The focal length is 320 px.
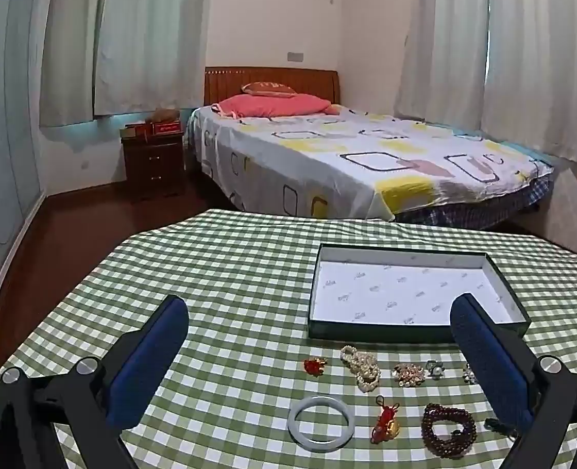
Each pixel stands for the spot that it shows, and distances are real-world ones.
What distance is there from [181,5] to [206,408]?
2.575 m

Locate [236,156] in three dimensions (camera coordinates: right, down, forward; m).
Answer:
(-0.258, -0.378, 1.513)

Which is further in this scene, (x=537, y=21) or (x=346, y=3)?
(x=346, y=3)

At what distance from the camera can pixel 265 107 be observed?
213.0cm

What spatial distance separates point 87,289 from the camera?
470 mm

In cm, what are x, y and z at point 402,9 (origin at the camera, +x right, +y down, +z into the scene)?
(88.2, -181.8, 197.1)

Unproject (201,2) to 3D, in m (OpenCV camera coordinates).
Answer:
(-0.724, -1.747, 1.902)

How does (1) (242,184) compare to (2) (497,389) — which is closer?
(2) (497,389)

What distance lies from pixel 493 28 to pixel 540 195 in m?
1.084

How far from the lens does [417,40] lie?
186.7cm

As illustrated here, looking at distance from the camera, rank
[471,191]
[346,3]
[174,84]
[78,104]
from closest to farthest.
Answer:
1. [471,191]
2. [78,104]
3. [174,84]
4. [346,3]

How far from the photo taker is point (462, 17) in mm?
1479

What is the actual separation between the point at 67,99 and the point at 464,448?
262.0cm

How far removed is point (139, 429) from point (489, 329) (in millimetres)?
340

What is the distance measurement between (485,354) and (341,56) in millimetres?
3254

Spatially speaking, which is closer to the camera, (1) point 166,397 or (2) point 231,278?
(1) point 166,397

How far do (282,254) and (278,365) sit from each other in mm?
265

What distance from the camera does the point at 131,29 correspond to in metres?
1.757

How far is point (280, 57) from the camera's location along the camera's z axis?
2563mm

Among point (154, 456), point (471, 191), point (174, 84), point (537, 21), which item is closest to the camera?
point (154, 456)

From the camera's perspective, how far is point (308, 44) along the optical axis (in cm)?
262.5

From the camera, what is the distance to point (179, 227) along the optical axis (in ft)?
2.325

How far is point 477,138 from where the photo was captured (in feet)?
5.445
